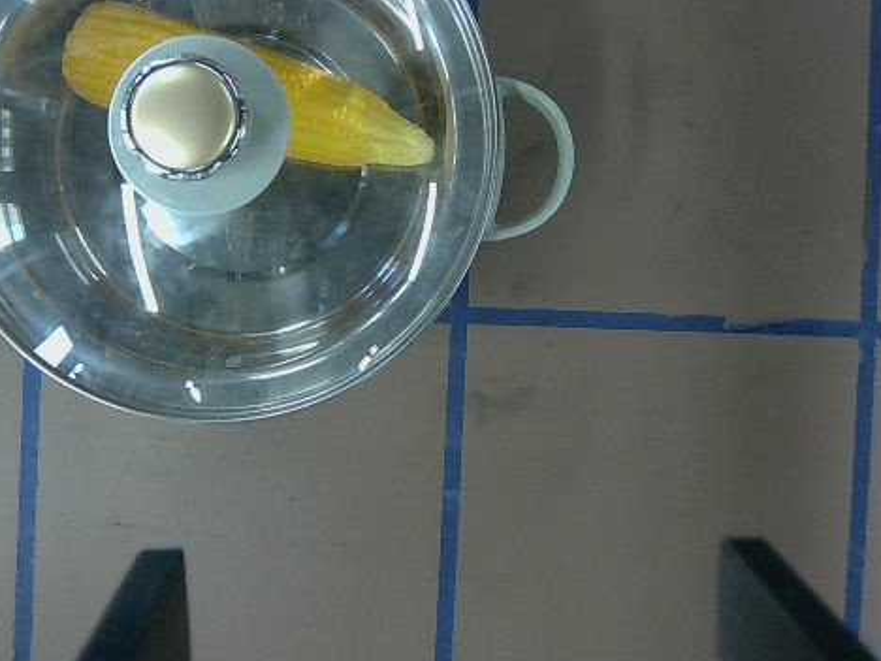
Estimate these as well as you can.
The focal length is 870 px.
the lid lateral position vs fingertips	left 8.2 cm
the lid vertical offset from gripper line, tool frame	up 8.7 cm
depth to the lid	30.5 cm
